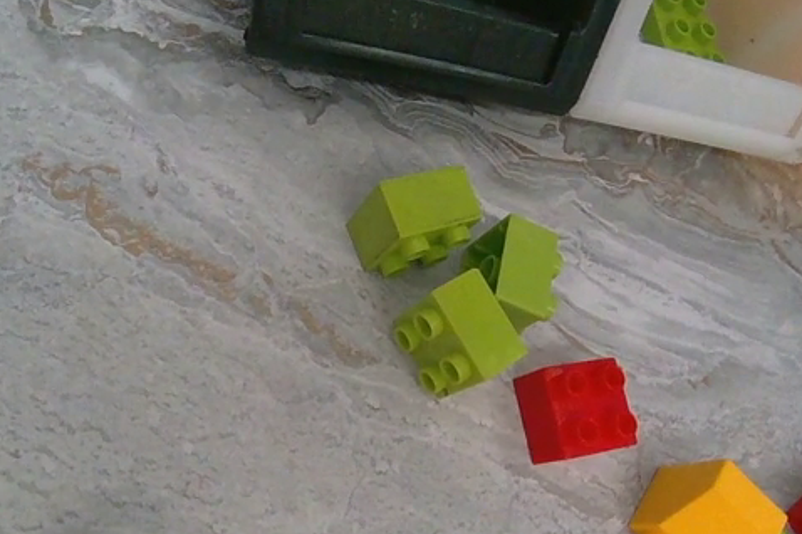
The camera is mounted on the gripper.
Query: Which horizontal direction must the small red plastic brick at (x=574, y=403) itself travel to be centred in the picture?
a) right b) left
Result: b) left
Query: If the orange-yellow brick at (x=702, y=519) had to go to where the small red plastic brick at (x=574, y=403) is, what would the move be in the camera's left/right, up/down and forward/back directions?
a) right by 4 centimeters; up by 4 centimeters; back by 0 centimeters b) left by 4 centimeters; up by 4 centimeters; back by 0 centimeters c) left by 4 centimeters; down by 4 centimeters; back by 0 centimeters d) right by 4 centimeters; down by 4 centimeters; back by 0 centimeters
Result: b) left by 4 centimeters; up by 4 centimeters; back by 0 centimeters
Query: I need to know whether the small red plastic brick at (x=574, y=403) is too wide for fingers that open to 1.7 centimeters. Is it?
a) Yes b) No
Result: a) Yes
